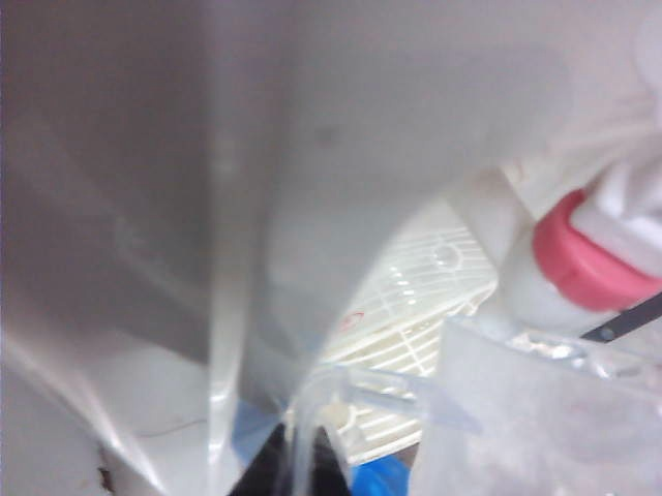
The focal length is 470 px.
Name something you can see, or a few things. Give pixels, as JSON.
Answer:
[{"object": "hot water outlet", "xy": [585, 259]}]

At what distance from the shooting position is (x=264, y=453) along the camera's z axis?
0.085m
